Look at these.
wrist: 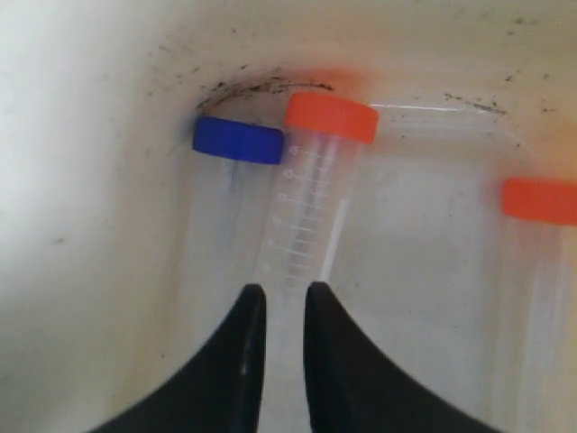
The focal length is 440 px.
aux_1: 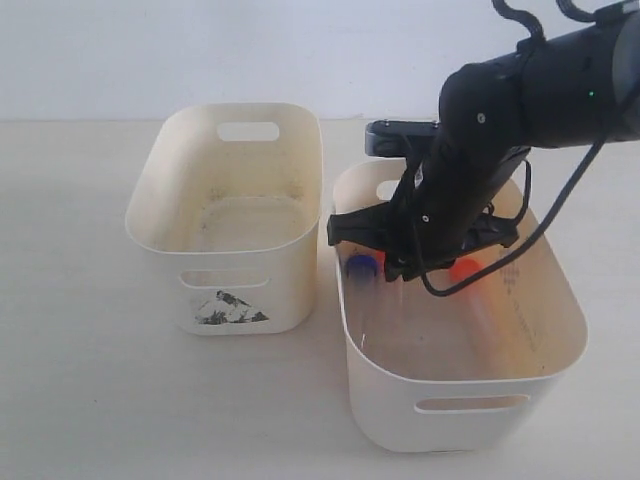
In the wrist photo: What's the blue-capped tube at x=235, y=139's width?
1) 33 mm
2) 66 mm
1
